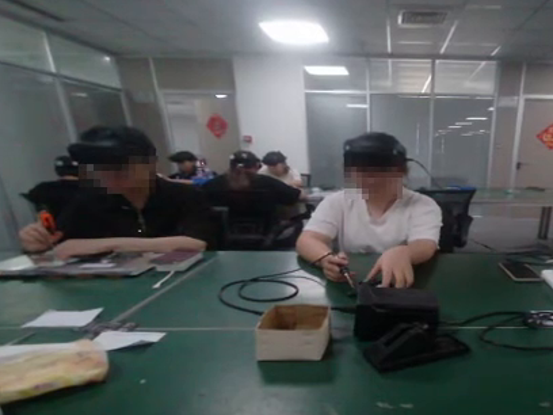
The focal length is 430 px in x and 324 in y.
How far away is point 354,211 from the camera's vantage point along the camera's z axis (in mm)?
1380

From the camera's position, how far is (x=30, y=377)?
0.603m

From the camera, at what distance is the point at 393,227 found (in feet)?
4.198

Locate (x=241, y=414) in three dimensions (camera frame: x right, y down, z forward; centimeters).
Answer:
(-4.5, 32.7, 50.6)

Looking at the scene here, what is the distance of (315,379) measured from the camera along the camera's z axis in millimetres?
569

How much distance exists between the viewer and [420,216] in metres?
1.262

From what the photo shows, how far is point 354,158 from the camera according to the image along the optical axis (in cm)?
120.3

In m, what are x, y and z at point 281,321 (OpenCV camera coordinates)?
(0.008, 0.259, 0.743)

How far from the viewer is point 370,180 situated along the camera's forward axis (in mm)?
1255

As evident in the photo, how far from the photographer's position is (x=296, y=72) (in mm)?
6168

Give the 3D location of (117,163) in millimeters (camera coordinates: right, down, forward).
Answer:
(-454, -166, 1583)

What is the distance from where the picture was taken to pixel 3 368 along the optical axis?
0.616 metres
